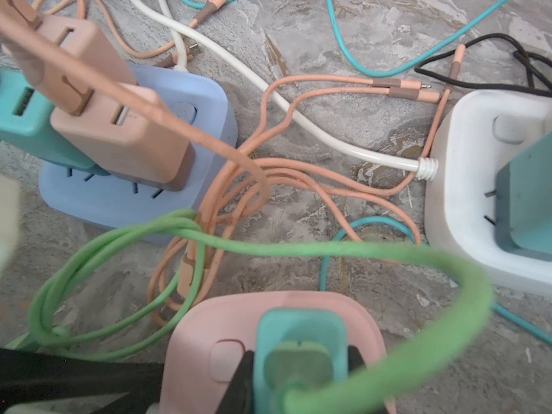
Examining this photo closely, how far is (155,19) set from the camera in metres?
0.232

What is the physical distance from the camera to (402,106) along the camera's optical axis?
0.617ft

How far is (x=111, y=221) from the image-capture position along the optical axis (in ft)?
0.499

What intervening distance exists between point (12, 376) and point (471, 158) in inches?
8.20

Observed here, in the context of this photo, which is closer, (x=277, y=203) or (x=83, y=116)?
(x=83, y=116)

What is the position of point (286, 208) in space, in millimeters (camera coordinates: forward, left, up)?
(174, -7, -1)

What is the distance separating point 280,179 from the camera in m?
0.167

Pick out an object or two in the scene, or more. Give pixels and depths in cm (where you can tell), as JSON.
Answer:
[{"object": "teal plug", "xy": [300, 324], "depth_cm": 7.8}, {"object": "green cable", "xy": [475, 291]}, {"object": "white power strip", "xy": [461, 202], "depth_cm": 13.4}, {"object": "blue power strip", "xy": [208, 103], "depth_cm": 16.9}, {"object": "pink socket", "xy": [204, 324], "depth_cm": 12.5}]

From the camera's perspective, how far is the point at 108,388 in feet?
0.390

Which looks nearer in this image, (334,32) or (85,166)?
(85,166)

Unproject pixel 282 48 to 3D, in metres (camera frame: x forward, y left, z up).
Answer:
(0.215, -0.005, 0.114)

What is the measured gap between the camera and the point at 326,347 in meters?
0.075

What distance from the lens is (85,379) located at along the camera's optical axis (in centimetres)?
11.2

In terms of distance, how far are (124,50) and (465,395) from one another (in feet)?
1.023

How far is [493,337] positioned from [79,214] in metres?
0.226

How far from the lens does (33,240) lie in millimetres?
187

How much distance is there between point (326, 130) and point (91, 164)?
0.136m

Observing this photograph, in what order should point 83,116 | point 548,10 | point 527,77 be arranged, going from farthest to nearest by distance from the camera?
1. point 548,10
2. point 527,77
3. point 83,116
